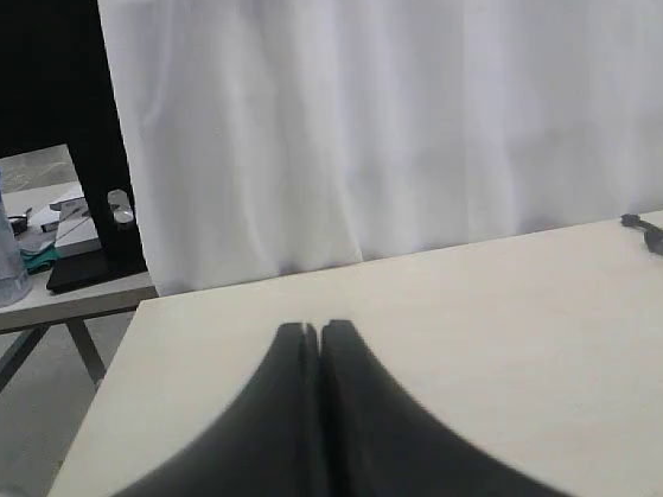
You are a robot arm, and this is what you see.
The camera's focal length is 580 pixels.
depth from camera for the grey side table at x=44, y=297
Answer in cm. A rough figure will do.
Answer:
76 cm
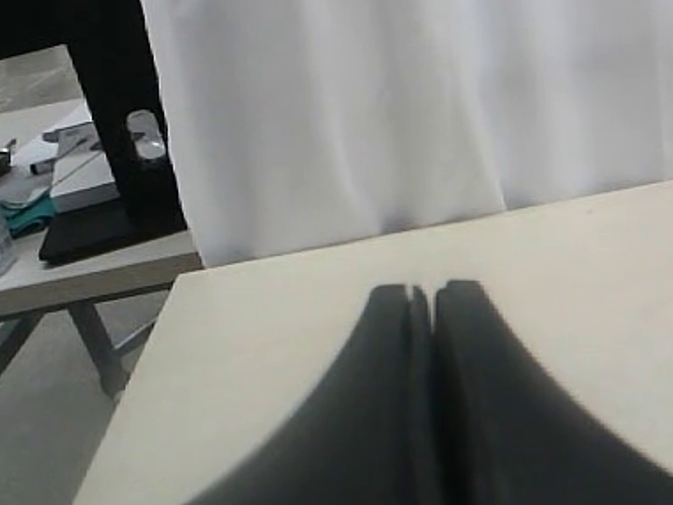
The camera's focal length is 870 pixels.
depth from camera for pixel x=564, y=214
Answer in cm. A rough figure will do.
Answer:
69 cm
